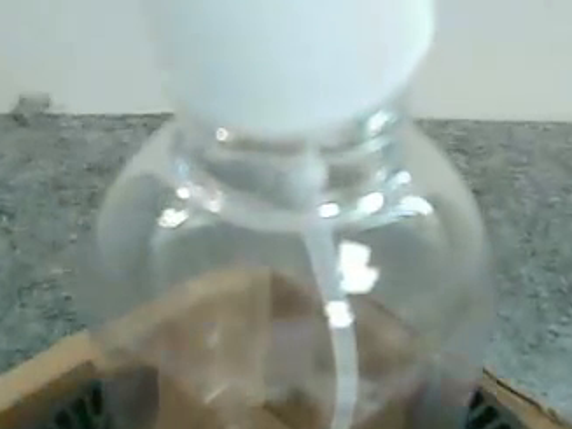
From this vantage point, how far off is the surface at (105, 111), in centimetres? 26.4 cm.
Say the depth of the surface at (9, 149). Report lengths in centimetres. 24.2 cm.
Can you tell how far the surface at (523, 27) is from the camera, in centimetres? 26.7 cm.
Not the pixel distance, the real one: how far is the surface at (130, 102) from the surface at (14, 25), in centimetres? 4.3 cm.
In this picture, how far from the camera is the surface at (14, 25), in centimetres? 24.3 cm.
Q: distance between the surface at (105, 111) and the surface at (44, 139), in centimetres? 2.5 cm.
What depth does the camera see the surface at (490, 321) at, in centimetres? 19.6 cm.
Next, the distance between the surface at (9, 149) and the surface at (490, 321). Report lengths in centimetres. 15.1 cm.
